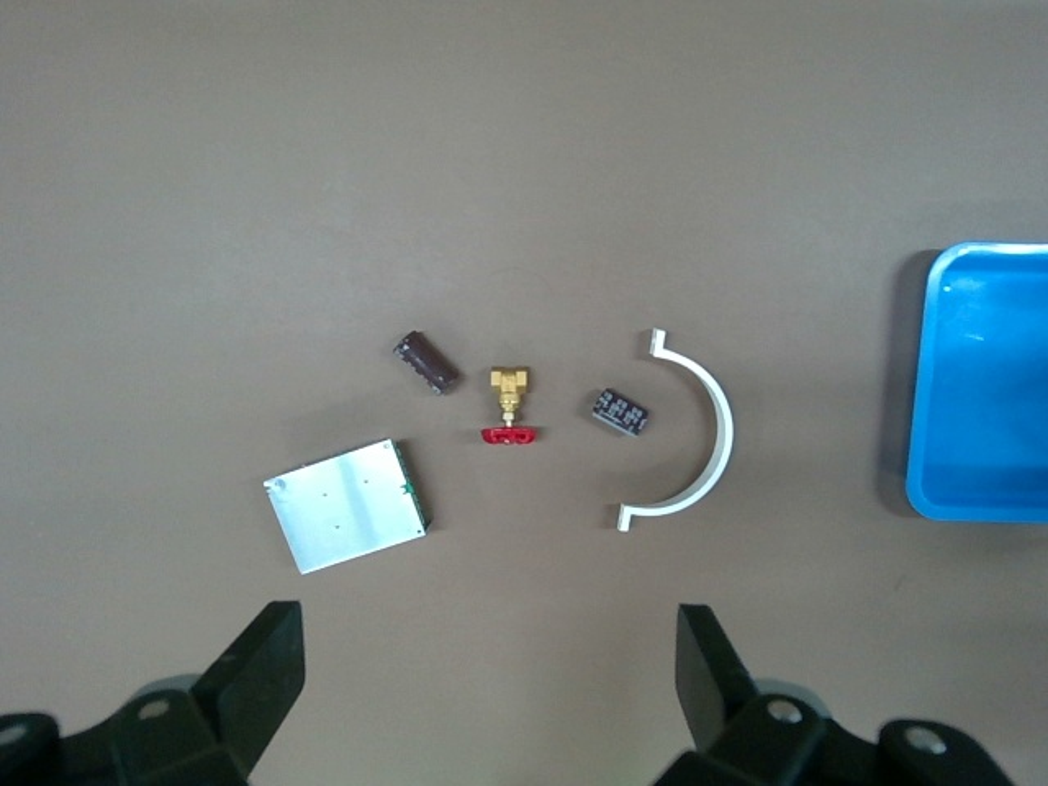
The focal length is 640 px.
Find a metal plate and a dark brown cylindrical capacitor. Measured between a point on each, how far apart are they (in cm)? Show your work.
Metal plate: pixel (347, 506), depth ≈ 60.1 cm
Dark brown cylindrical capacitor: pixel (413, 351), depth ≈ 59.6 cm
Offset across the image ≈ 16.0 cm
Depth offset = 60.1 - 59.6 = 0.5 cm
Straight-line distance = √(offset across the image² + depth offset²) = √(16.0² + 0.5²) = 16.0 cm
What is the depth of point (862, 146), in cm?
59.5
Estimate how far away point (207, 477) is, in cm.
63.8
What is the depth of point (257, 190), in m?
0.602
